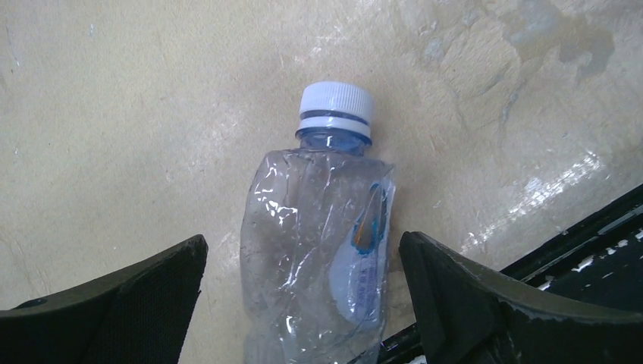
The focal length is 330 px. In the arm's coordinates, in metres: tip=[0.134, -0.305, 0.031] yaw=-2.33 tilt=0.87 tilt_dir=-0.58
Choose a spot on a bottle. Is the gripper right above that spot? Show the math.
Bottle: pixel (313, 254)
Going straight down, the gripper lands at: (310, 237)
Offset right in the image ≈ 0.002 m
Offset up in the image ≈ -0.008 m
Image right, in the arm's axes = (cos(yaw), sin(yaw)) = (cos(-2.33), sin(-2.33)) = (-0.688, -0.725)
Image up, in the arm's axes = (-sin(yaw), cos(yaw)) = (0.725, -0.688)
Move = offset right × image right + offset up × image up = 0.002 × (-0.688, -0.725) + (-0.008) × (0.725, -0.688) = (-0.007, 0.004) m
Goal = tip + move = (0.134, -0.305) + (-0.007, 0.004) = (0.127, -0.301) m
Length of the move = √((-0.007)² + 0.004²) = 0.008 m
Lined up (within 0.02 m)? 0.008 < 0.02, so yes
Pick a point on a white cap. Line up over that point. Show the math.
White cap: pixel (338, 104)
Going straight down, the gripper lands at: (310, 237)
Offset right in the image ≈ 0.015 m
Offset up in the image ≈ 0.058 m
Image right, in the arm's axes = (cos(yaw), sin(yaw)) = (cos(-2.33), sin(-2.33)) = (-0.688, -0.725)
Image up, in the arm's axes = (-sin(yaw), cos(yaw)) = (0.725, -0.688)
Move = offset right × image right + offset up × image up = 0.015 × (-0.688, -0.725) + 0.058 × (0.725, -0.688) = (0.032, -0.051) m
Goal = tip + move = (0.134, -0.305) + (0.032, -0.051) = (0.166, -0.356) m
Length of the move = √(0.032² + (-0.051)²) = 0.060 m
Lined up already (within 0.02 m)? 0.060 ≥ 0.02, so no
